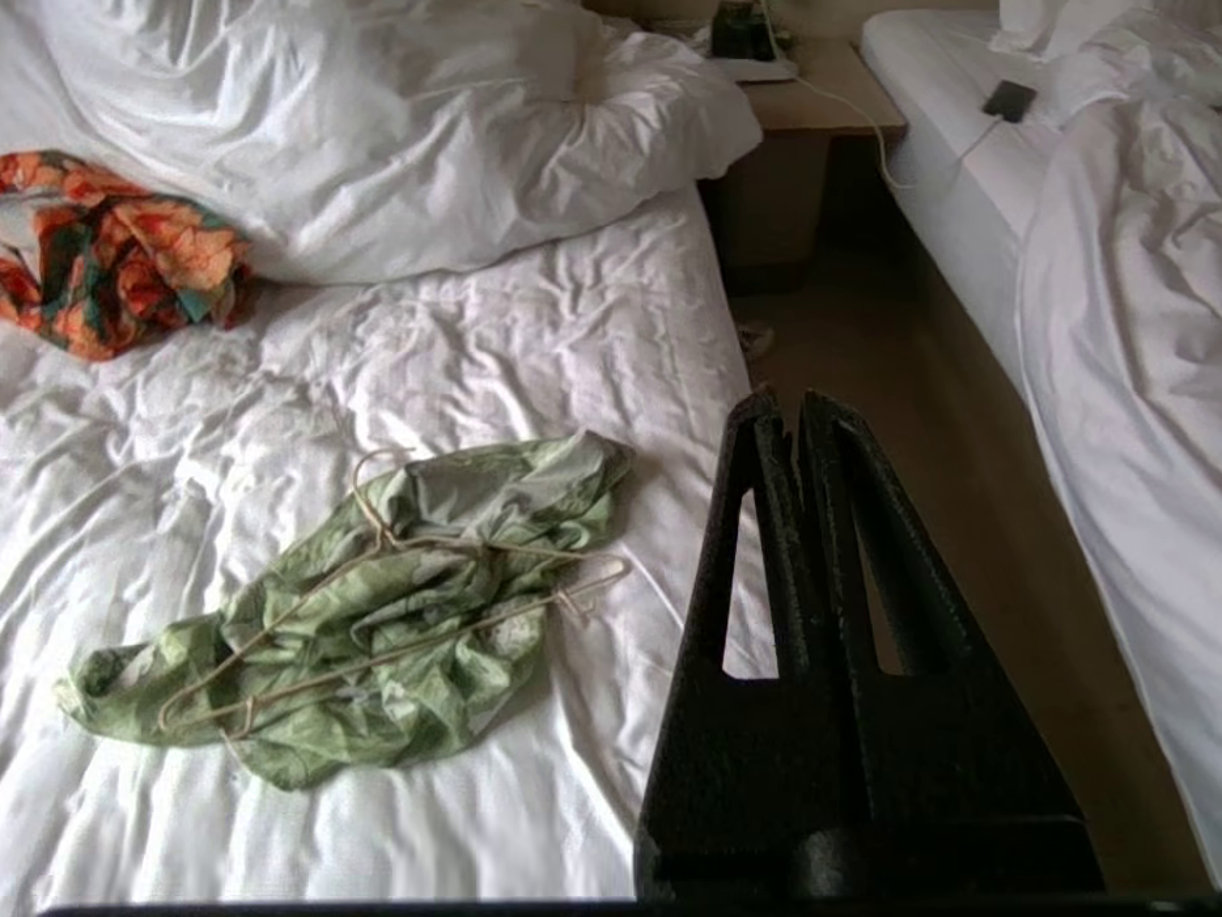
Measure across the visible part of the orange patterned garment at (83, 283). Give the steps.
True size ≈ 23.5 cm
Edge pixels: (58, 349), (125, 178)
Size in pixels = sqrt((125 - 58)^2 + (349 - 178)^2) = 184 px
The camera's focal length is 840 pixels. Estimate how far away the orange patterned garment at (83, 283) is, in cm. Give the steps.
Distance from the camera = focal length * true size / size in pixels = 840 * 23.5 / 184 = 107.3 cm
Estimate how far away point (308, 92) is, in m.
1.025
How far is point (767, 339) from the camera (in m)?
2.074
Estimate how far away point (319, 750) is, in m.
0.689
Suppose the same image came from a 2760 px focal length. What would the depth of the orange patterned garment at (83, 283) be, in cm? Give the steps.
Distance from the camera = focal length * true size / size in pixels = 2760 * 23.5 / 184 = 352.5 cm
